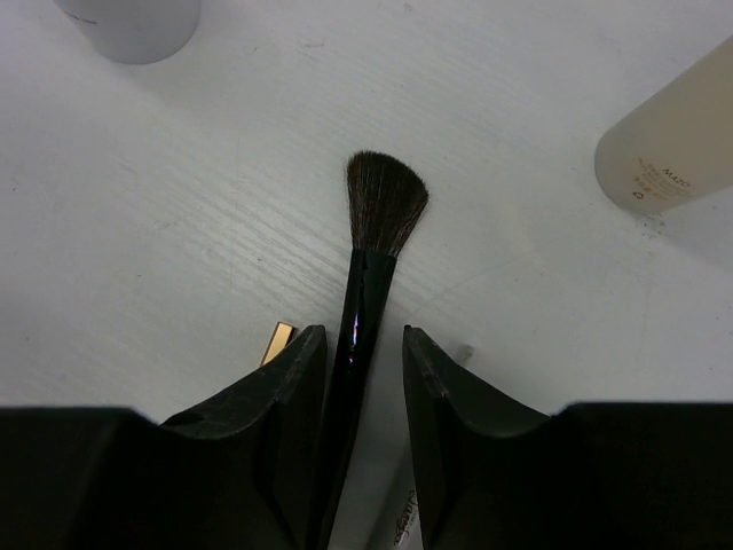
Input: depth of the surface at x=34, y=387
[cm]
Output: Close to 14.6 centimetres.
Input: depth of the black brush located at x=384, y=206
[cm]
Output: Close to 15.4 centimetres.
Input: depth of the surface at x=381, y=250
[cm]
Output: Close to 15.2 centimetres.
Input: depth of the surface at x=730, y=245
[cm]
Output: Close to 16.2 centimetres.
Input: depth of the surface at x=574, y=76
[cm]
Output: Close to 16.8 centimetres.
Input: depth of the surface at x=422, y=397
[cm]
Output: Close to 8.7 centimetres.
